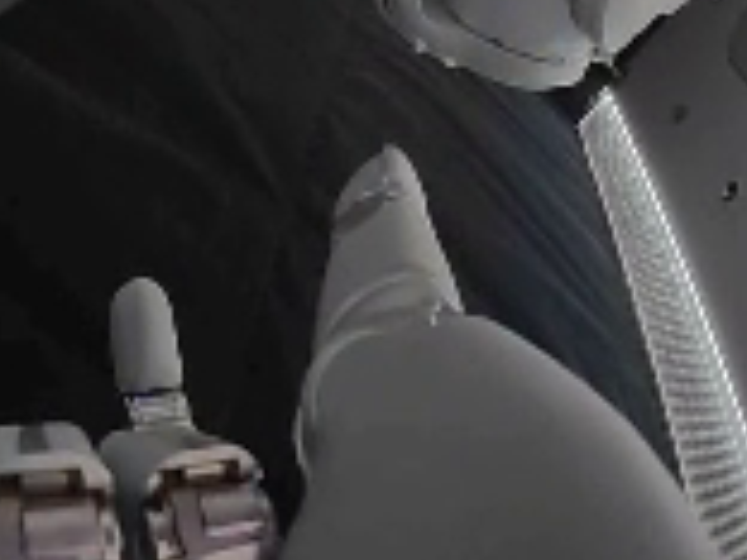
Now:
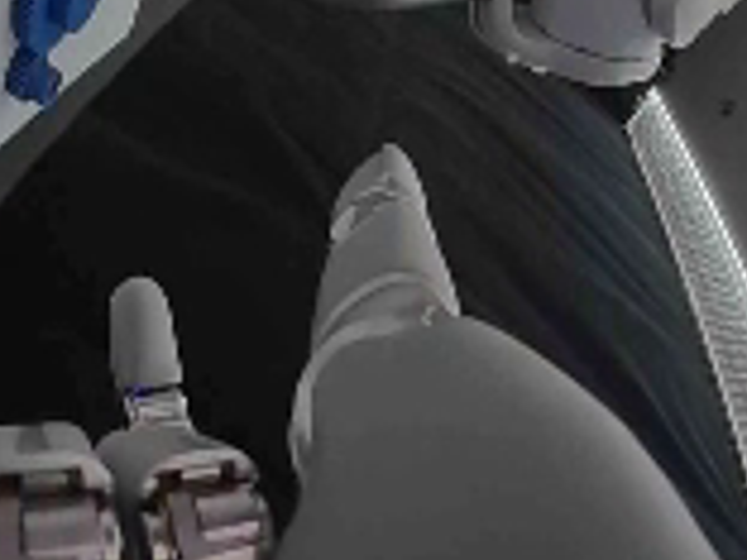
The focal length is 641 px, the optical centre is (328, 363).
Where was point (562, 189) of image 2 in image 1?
[510, 181]
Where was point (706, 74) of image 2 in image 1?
[660, 79]
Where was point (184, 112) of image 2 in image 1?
[121, 66]
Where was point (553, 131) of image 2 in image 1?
[504, 124]
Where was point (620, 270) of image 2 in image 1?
[564, 266]
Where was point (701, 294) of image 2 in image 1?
[645, 297]
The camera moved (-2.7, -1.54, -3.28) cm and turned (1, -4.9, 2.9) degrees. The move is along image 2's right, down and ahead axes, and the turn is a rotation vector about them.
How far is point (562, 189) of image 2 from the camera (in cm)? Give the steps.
In image 1: (510, 181)
Lens distortion: too large to triangulate
Depth by eye ≈ 199.5 cm
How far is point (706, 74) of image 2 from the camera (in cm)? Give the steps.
In image 1: (660, 79)
Lens distortion: too large to triangulate
Depth by eye ≈ 266.5 cm
